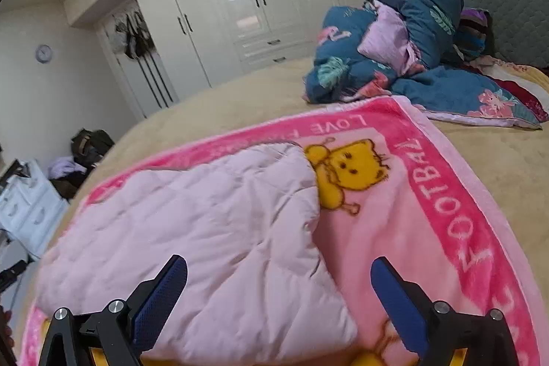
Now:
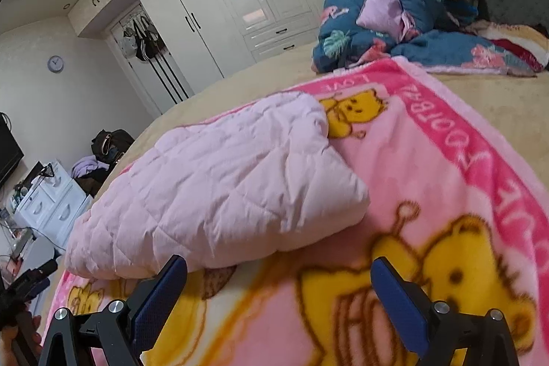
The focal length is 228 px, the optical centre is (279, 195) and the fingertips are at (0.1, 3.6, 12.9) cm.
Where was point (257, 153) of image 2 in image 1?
[232, 256]
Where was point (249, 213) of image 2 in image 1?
[222, 342]
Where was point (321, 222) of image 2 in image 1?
[300, 357]
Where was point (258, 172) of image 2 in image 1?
[232, 289]
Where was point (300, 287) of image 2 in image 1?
out of view
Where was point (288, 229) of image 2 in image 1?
[265, 361]
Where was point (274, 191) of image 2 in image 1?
[251, 326]
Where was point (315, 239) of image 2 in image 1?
[293, 363]
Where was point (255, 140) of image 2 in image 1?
[231, 230]
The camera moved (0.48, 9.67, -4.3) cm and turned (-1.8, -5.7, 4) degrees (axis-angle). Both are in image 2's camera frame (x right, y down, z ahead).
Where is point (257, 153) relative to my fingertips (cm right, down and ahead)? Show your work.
In image 1: (232, 256)
Lens distortion: small
Without the rotation = (232, 256) rotated by (1.8, 5.7, -4) degrees = (260, 250)
Shift in y = 250 - 153 = 97 px
Pixels from centre = 250 - 195 = 55 px
Depth = (focal length * move down - pixels from centre * move ahead) / shift = (228 * 9.67 - 55 * (-4.3)) / 97 = (2204.76 - (-236.5)) / 97 = 2441.26 / 97 = 25.2 cm
Right of the camera = (x - centre x) * depth / focal length = (257 - 279) * 25.2 / 228 = -2.4 cm
Down from the camera = (y - centre y) * depth / focal length = (153 - 195) * 25.2 / 228 = -4.6 cm
From the fingertips = (right, down, depth) - fingertips = (-2.4, -4.6, 25.2) - (0.1, 3.6, 12.9) = (-2.5, -8.2, 12.3) cm
Between the fingers? no
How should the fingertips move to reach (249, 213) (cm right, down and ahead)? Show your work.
In image 1: (222, 342)
Lens distortion: too large to triangulate
Depth: about 19.7 cm
Right of the camera = (x - centre x) * depth / focal length = (249 - 279) * 19.7 / 228 = -2.6 cm
Down from the camera = (y - centre y) * depth / focal length = (213 - 195) * 19.7 / 228 = 1.6 cm
From the fingertips = (right, down, depth) - fingertips = (-2.6, 1.6, 19.7) - (0.1, 3.6, 12.9) = (-2.7, -2.0, 6.8) cm
Between the fingers? no
